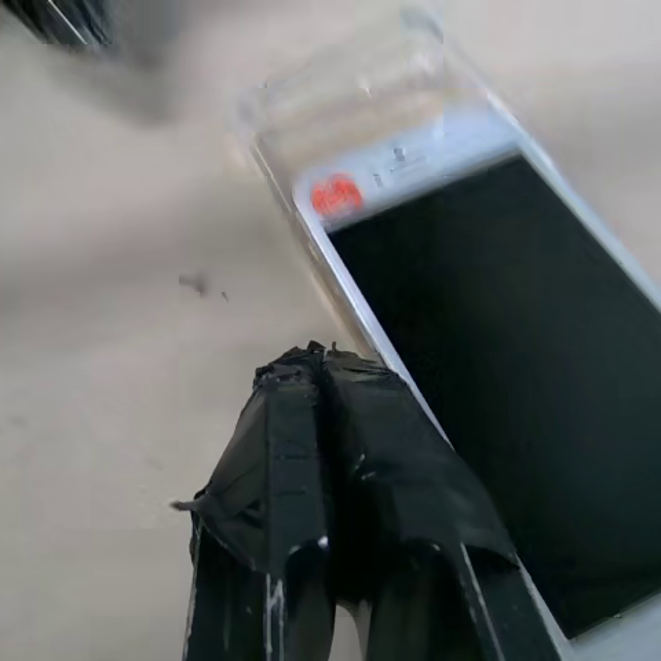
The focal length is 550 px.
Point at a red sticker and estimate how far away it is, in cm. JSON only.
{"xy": [336, 196], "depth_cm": 13.0}
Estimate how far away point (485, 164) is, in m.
0.13
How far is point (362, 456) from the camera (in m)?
0.06
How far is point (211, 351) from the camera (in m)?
0.12
